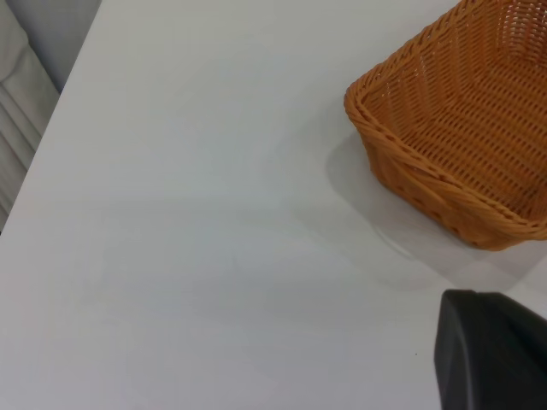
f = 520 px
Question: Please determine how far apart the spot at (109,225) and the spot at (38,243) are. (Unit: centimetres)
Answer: 6.3

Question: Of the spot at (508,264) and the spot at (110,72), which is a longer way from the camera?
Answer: spot at (110,72)

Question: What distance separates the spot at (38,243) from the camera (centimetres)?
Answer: 47.8

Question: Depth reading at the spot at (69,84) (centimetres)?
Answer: 59.2

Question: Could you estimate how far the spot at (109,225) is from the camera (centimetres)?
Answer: 48.6

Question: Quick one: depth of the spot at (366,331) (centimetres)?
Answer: 42.6

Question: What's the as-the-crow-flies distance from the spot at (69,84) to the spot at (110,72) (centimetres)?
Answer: 4.7

